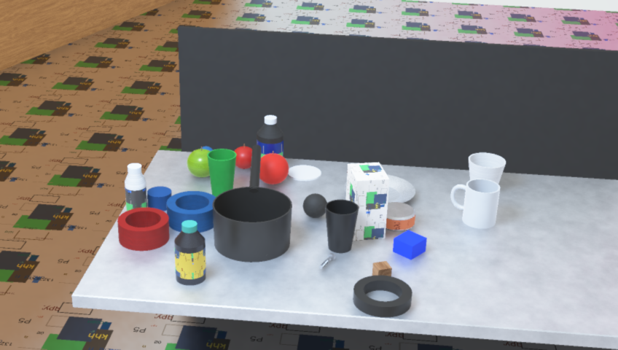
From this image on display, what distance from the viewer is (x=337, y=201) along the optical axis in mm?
1959

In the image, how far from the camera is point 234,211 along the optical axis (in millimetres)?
2021

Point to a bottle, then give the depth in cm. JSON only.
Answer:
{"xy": [189, 255], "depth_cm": 178.4}

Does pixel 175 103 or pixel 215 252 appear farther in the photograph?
pixel 175 103

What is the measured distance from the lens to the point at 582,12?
6.367 metres

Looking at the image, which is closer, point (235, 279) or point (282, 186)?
point (235, 279)

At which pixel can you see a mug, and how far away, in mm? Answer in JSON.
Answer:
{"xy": [479, 203], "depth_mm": 2044}

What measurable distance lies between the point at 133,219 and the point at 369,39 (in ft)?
3.063

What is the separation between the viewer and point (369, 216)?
198.2 cm

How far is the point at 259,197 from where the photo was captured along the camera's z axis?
2021mm

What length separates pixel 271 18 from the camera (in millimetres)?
5975

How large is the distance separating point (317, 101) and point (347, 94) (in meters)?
0.091

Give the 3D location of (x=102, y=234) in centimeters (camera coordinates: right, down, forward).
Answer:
(-75.2, 21.6, 330.2)

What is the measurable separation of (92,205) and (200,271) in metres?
1.807

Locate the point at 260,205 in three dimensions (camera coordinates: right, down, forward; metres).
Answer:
(-0.108, 0.068, 2.028)

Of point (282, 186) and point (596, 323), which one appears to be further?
point (282, 186)

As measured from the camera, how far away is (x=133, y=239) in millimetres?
1920

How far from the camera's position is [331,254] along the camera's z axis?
1915 mm

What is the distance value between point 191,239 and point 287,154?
98.8 cm
